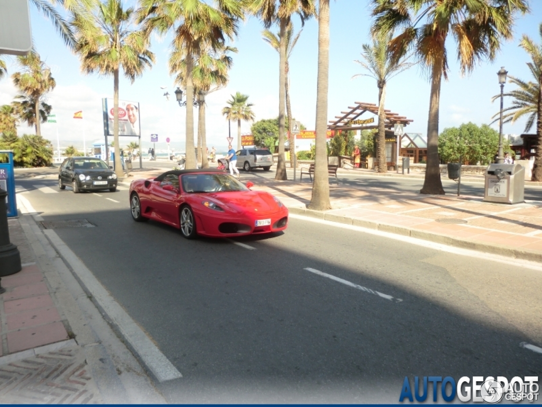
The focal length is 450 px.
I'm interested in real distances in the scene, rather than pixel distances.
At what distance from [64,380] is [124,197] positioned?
14.4 meters

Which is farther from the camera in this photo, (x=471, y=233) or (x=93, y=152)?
(x=93, y=152)

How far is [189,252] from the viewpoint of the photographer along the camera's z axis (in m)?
7.58

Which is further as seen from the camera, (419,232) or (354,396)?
(419,232)

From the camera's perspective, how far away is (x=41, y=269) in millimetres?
6414

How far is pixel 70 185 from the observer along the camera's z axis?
1884 centimetres

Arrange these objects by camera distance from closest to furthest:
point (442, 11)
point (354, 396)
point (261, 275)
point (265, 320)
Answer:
1. point (354, 396)
2. point (265, 320)
3. point (261, 275)
4. point (442, 11)

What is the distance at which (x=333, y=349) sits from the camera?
3906mm

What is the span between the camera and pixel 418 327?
4.40 metres

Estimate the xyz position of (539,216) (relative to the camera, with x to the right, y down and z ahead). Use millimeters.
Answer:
(6249, 300, 10383)

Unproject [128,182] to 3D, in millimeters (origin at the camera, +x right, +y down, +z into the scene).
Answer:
(-7847, -1181, 24656)

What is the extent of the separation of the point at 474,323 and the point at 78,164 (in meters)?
18.3

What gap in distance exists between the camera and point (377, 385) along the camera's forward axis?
333 cm

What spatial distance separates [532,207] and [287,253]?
790 centimetres

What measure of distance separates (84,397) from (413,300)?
11.8 ft

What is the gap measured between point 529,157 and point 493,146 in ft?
11.4

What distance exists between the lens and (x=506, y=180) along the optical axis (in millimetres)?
12234

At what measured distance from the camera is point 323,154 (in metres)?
12.4

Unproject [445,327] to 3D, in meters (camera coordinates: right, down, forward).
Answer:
(1.72, 1.22, 4.39)

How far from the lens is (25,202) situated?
50.4 feet

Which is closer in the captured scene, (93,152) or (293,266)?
(293,266)

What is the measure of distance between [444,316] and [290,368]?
203 cm

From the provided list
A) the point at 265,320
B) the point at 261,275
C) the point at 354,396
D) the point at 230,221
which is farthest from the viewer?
the point at 230,221
